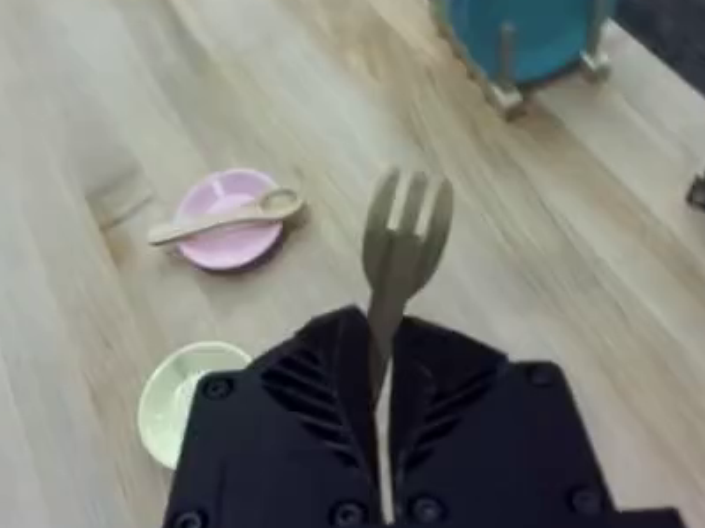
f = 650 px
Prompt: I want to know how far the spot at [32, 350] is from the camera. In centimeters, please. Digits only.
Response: 43.1

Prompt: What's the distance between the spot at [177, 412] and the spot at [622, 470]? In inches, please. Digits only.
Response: 10.0

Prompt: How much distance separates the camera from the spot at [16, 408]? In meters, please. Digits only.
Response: 0.414

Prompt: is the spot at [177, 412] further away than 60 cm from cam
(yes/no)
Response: No.

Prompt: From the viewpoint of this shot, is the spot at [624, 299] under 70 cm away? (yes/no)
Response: Yes.

